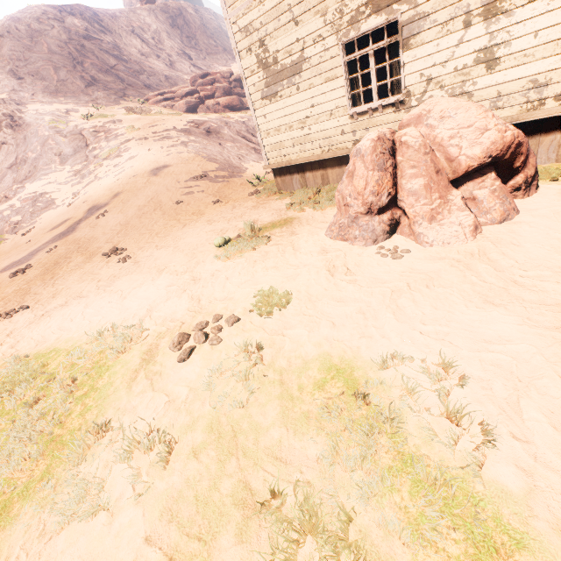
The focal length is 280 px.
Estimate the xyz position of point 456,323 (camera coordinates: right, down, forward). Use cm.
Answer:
(172, 43, 275)

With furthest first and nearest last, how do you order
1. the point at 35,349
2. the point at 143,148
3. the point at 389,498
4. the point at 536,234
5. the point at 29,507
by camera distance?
the point at 143,148, the point at 35,349, the point at 536,234, the point at 29,507, the point at 389,498

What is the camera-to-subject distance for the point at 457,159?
4.23 m

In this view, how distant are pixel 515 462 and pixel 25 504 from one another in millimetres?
3631

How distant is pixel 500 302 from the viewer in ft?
9.28

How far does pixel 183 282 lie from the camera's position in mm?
5465

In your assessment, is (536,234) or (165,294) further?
(165,294)

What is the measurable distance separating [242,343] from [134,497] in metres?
1.67

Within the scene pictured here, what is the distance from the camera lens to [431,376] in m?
2.25

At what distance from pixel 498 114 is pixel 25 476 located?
8.98m

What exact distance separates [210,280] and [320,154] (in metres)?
5.41

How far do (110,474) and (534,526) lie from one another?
2886mm

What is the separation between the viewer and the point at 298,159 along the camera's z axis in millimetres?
8828

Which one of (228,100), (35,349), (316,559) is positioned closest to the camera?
(316,559)

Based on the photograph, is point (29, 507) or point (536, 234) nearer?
point (29, 507)

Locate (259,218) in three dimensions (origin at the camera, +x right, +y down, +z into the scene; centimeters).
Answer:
(-59, -176, 799)

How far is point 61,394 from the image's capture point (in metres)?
3.41

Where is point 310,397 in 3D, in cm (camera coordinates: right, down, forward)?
(27, 103, 246)

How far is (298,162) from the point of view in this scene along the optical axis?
888 centimetres

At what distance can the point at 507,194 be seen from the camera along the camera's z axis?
4238 millimetres

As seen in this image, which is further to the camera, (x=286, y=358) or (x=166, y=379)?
(x=166, y=379)

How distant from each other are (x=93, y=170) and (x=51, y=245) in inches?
402

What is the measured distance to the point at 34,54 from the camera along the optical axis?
31953mm
